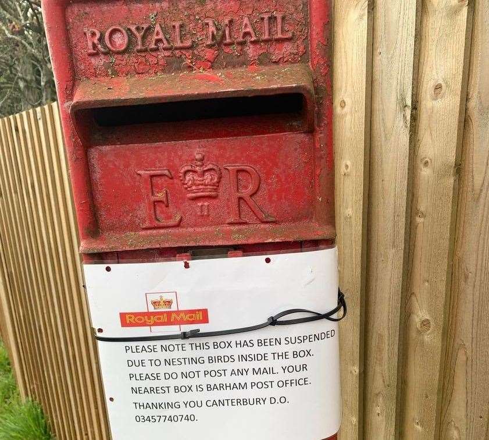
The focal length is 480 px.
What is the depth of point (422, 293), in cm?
60.3
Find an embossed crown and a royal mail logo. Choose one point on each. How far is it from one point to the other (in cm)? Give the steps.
Embossed crown: at (200, 178), depth ≈ 44.5 cm
Royal mail logo: at (163, 318), depth ≈ 46.9 cm
Gap across the image ≈ 13.9 cm
Depth gap = 46.9 − 44.5 = 2.4 cm
Straight-line distance = √(gap across the image² + depth gap²) = √(13.9² + 2.4²) = 14.1 cm
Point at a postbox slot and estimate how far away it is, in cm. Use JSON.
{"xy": [195, 106], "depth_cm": 46.1}
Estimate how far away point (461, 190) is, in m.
0.562
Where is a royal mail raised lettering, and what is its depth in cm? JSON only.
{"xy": [179, 35], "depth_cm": 42.3}
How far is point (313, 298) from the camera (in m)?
0.467
